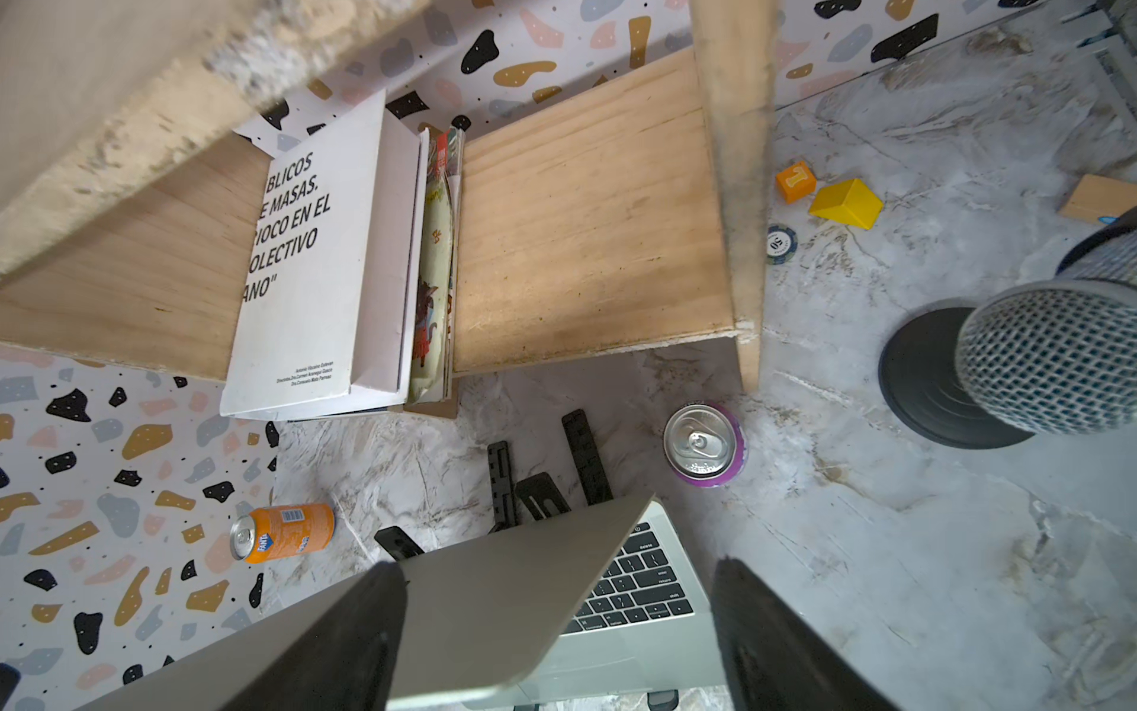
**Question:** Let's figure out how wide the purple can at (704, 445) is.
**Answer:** 2.3 inches

